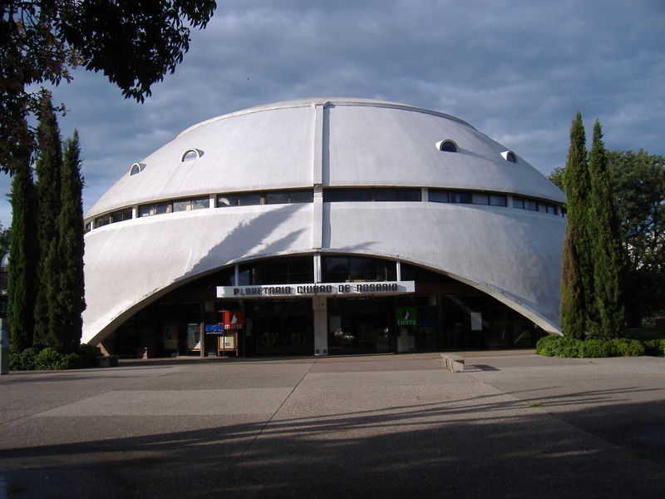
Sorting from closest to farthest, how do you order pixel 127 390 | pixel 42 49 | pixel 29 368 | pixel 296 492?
pixel 296 492 → pixel 42 49 → pixel 127 390 → pixel 29 368

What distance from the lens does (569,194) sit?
2133cm

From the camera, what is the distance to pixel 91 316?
23453 millimetres

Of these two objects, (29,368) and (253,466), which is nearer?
(253,466)

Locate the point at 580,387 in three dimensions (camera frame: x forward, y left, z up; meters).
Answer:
(12.00, -5.10, -2.85)

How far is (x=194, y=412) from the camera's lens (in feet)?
33.3

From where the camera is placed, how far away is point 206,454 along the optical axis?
7.10 metres

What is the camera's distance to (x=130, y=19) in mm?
6691

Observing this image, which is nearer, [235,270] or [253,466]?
[253,466]

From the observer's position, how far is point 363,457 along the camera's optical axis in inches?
269

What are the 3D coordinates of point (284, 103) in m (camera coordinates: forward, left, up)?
(31.00, 2.54, 7.75)

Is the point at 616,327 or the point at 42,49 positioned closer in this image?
the point at 42,49

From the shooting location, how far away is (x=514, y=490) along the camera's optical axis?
18.0 feet

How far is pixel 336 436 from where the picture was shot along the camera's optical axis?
7977 mm

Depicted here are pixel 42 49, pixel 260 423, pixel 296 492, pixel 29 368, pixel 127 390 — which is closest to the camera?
pixel 296 492

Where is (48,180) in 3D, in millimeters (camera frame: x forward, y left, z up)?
(20406, 9928, 2427)

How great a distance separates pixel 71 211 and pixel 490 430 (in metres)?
17.0

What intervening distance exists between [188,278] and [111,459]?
1635cm

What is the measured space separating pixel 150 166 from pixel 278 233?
31.4ft

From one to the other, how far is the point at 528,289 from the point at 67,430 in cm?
1893

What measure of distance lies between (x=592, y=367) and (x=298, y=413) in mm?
10033

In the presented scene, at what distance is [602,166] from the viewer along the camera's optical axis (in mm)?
20984

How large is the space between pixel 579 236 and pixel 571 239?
35cm
